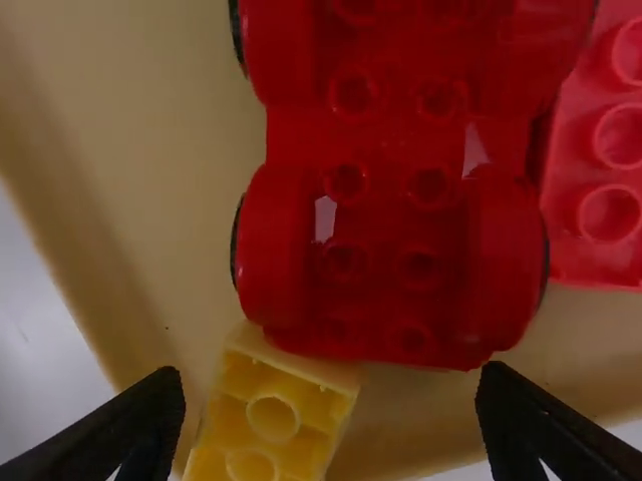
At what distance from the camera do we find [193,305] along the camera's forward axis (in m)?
0.114

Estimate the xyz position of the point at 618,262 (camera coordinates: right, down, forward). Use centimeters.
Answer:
(6.1, 0.4, 8.2)

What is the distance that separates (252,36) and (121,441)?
0.245ft

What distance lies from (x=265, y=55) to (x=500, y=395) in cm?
8.3

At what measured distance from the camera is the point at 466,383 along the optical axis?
10.8cm

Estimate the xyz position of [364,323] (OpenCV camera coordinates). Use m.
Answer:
(0.007, 0.017, 0.082)

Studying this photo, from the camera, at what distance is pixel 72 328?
0.410 ft

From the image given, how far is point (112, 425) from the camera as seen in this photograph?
66 mm

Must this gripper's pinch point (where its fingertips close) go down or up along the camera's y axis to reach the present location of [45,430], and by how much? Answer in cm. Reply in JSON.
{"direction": "down", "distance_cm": 3.0}

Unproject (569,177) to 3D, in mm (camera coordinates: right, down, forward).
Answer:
(49, -14, 80)

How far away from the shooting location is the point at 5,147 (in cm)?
10.5

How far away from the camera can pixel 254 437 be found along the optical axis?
90mm

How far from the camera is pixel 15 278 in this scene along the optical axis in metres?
0.124

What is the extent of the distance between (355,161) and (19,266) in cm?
11.6

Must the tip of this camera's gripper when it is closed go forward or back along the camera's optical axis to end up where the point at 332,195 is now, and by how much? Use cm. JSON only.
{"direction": "back", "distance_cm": 1.8}

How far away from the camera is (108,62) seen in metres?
0.103

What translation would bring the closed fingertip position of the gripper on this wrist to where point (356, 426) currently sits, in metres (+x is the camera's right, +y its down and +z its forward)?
(0.007, 0.019, 0.020)

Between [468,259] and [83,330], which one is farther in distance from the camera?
[83,330]

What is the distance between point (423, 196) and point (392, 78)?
0.023 meters

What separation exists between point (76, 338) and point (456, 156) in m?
0.127

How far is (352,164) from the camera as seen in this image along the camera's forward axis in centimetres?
7.6

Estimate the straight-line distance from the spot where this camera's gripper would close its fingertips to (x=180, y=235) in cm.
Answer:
5.8

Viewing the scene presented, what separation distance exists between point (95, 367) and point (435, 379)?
107 mm

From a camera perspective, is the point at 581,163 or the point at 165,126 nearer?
the point at 581,163

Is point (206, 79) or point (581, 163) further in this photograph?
point (206, 79)
